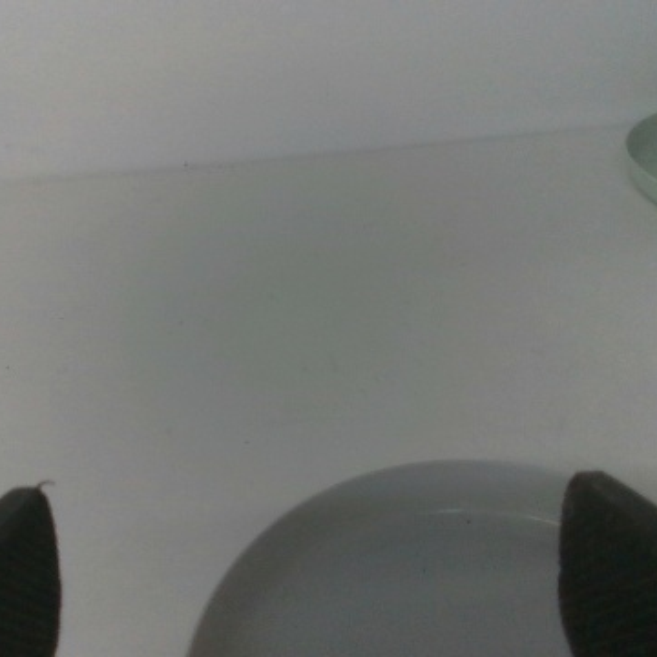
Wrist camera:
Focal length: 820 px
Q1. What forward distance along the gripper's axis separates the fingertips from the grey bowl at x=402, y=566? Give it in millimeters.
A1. 142

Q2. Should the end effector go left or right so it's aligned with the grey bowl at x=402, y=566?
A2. right

